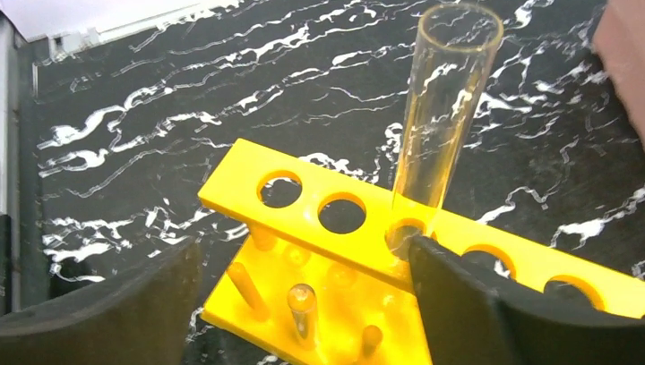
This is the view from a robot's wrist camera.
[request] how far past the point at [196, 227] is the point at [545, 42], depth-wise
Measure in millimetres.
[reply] Approx. 98 millimetres
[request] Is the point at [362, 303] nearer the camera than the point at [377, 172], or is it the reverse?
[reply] The point at [362, 303]
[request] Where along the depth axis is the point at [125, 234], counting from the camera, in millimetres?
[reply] Approx. 274 millimetres
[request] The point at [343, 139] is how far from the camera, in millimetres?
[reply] Approx. 315 millimetres
